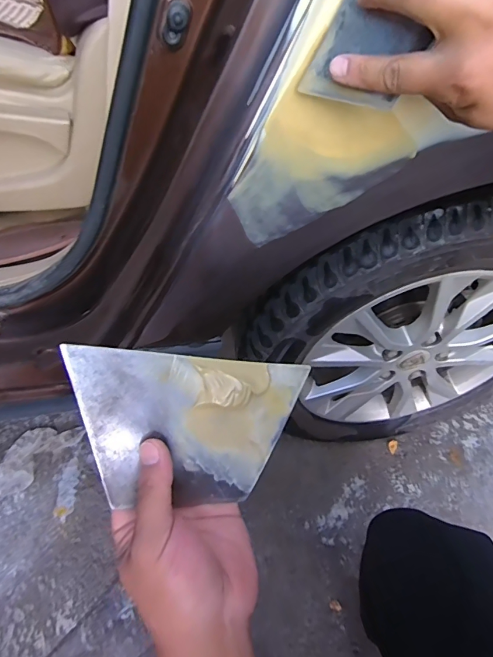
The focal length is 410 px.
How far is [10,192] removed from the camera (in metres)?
0.597

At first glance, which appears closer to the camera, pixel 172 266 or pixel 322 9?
pixel 322 9

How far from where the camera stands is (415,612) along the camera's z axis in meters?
0.510

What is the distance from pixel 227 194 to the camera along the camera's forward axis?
393mm

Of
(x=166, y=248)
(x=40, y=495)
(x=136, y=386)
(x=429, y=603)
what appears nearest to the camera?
(x=136, y=386)

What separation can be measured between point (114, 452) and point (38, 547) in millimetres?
682

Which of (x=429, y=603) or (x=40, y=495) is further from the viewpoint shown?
(x=40, y=495)

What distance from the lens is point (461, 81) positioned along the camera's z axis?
248 mm

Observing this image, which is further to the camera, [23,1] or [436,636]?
[23,1]

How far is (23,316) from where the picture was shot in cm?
59.7

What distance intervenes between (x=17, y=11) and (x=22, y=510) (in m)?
0.880

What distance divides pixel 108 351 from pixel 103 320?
308mm

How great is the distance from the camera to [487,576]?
537mm

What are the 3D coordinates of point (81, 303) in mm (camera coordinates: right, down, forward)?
(-229, -34, 574)

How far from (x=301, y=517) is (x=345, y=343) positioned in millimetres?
402

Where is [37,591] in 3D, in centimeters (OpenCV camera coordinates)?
(-37.7, 47.4, 74.5)

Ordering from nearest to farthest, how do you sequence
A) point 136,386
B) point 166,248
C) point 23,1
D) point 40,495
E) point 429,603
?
point 136,386, point 166,248, point 429,603, point 23,1, point 40,495

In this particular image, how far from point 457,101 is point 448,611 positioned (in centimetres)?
55.5

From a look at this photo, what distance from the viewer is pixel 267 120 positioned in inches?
13.56

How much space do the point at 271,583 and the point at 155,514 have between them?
634 mm

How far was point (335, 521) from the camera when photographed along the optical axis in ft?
2.779

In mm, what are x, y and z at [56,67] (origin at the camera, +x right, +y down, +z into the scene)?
(-250, -344, 543)

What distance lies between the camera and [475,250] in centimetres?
52.7
